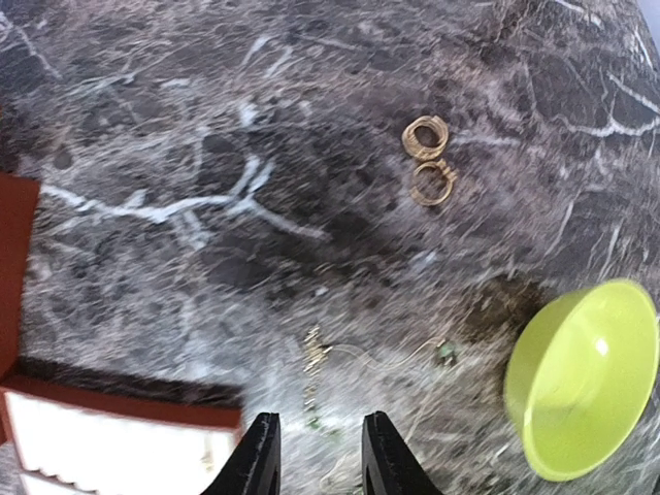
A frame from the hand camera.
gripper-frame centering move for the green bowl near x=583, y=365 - Right: 6.6 inches; down: 2.2 inches.
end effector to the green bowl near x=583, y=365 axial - 2.5 inches.
